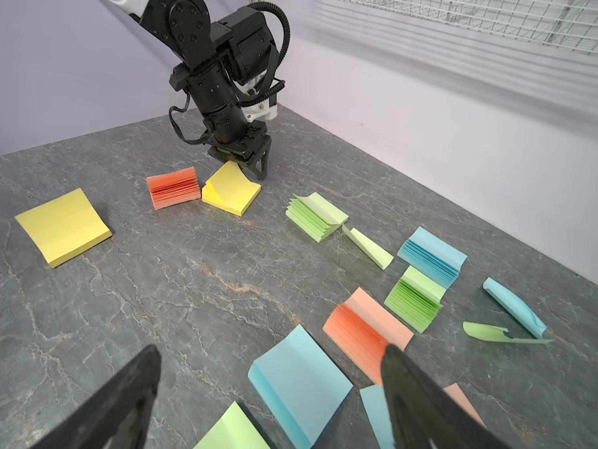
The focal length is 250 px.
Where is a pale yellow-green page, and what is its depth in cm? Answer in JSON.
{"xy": [63, 225], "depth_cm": 34.2}
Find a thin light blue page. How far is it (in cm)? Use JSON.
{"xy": [312, 387], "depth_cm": 24.6}
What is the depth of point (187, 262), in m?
0.35
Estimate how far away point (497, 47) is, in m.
0.40
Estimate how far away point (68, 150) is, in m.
0.51
